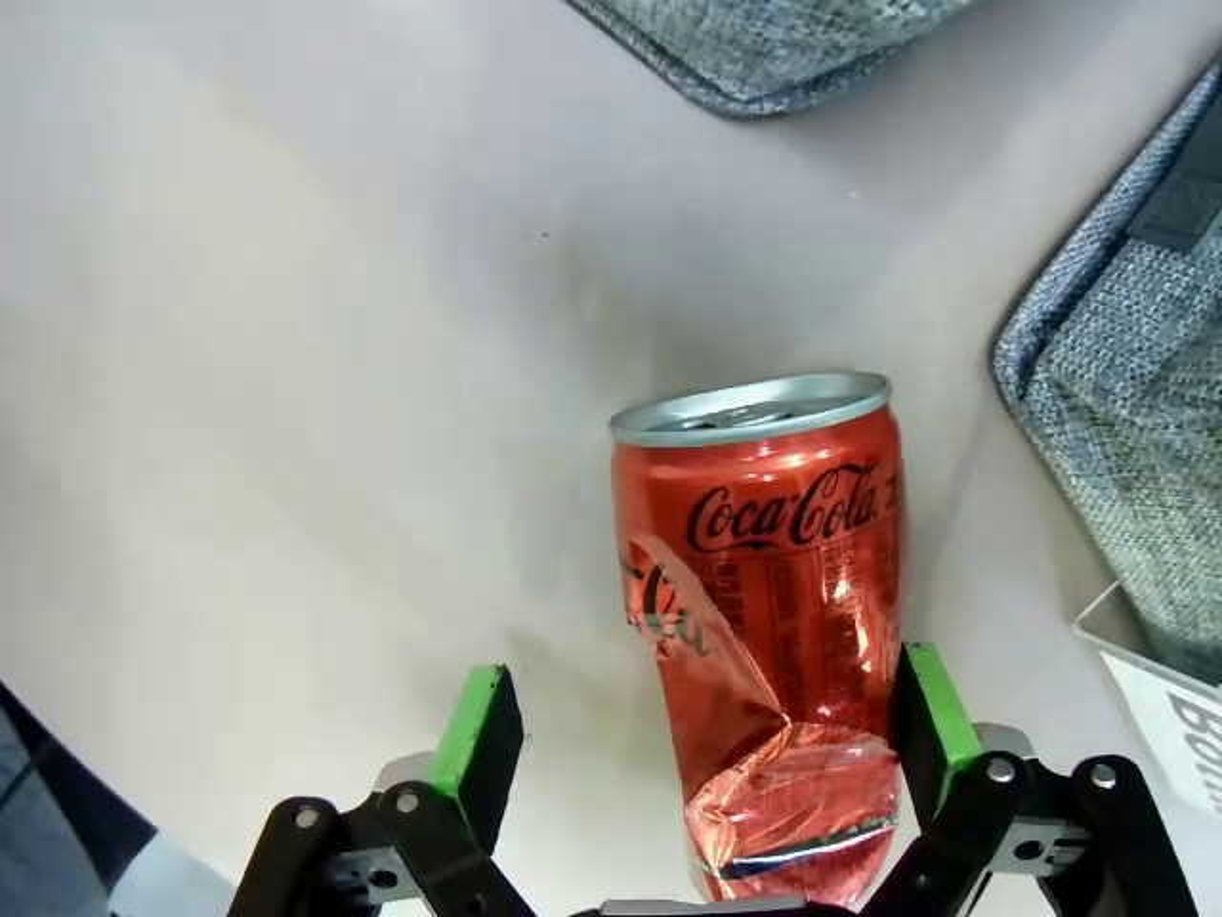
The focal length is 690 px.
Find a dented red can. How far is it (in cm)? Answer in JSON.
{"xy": [764, 595], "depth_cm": 10.7}
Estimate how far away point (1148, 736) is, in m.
0.175
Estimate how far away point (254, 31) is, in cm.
11.6
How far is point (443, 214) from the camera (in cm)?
13.2
